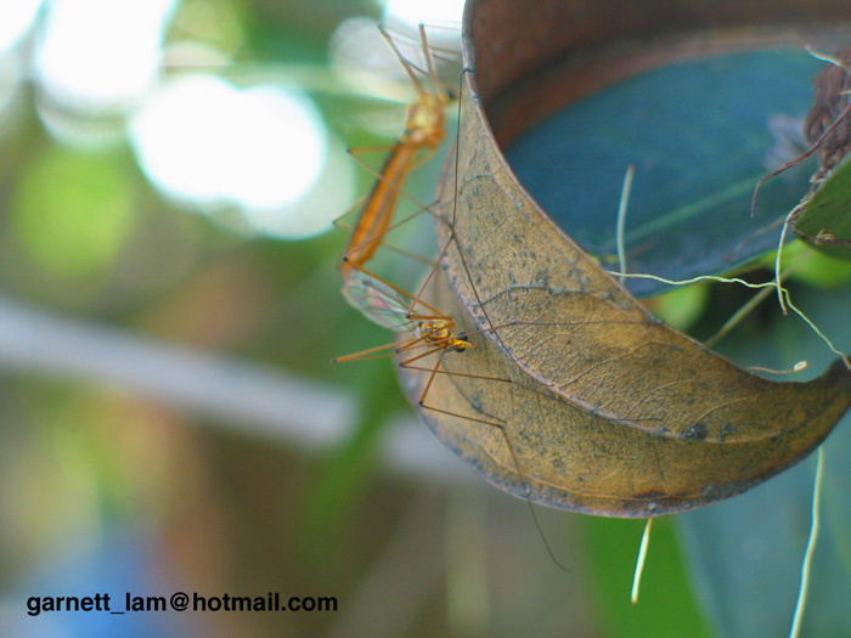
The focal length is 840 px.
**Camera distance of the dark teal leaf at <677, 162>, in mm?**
The estimated depth of the dark teal leaf at <677, 162> from the camera is 71 mm.

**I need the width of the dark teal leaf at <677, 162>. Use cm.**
From the image, the width of the dark teal leaf at <677, 162> is estimated at 2.3 cm.

